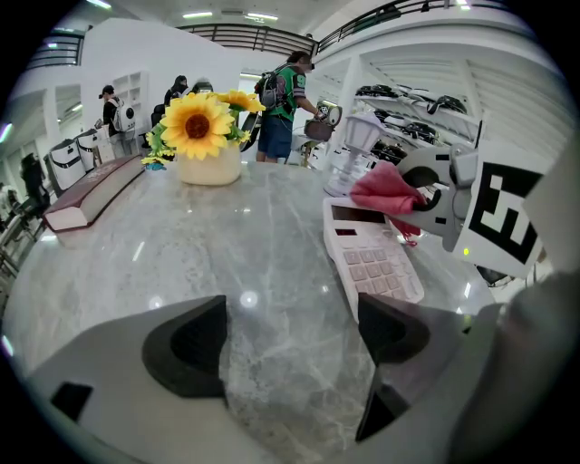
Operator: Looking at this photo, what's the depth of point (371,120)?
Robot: 0.181 meters
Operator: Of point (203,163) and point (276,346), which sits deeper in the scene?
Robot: point (203,163)
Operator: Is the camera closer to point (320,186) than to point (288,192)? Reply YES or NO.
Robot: NO
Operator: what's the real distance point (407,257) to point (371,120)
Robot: 0.235 meters
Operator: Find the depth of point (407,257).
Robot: 0.154 meters
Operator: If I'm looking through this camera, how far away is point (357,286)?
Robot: 0.114 meters
